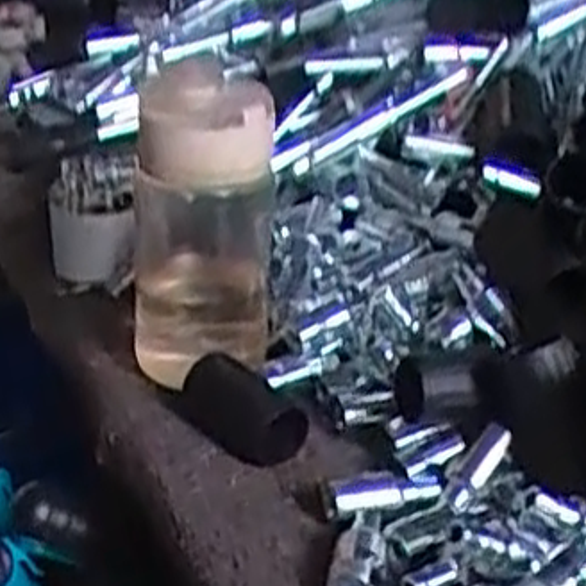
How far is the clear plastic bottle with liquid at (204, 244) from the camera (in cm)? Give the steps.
Edges: (189, 57), (181, 390)
True size ≈ 16.9 cm
Size in pixels = √((189 - 181)² + (390 - 57)²) = 333 px
Focal length ≈ 1120 px
Depth = focal length · true size / size in pixels = 1120 · 16.9 / 333 = 56.8 cm
